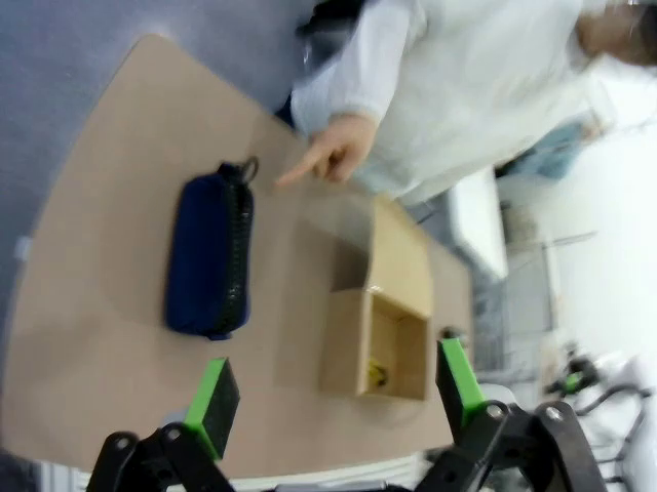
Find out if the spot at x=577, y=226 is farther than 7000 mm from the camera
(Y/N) N
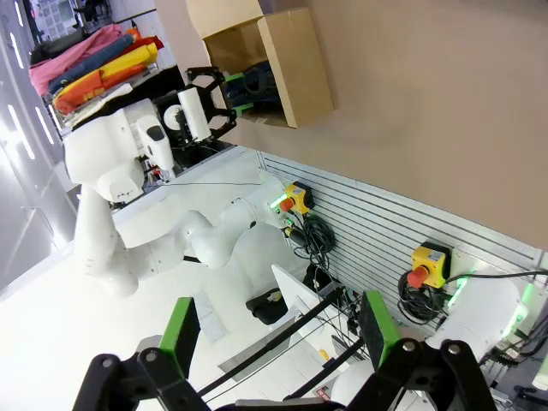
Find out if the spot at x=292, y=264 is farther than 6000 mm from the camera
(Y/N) N
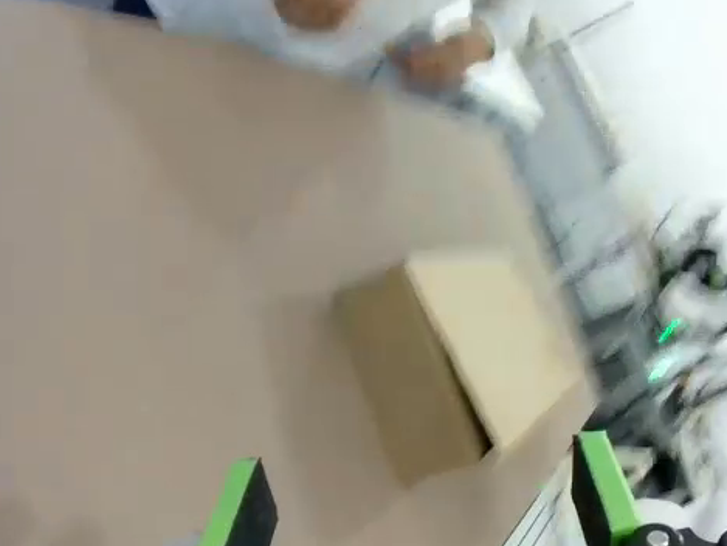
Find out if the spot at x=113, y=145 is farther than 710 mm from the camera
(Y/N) N
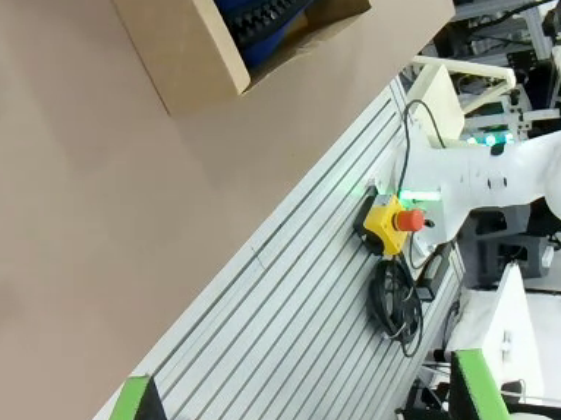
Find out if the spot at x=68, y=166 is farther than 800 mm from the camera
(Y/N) N
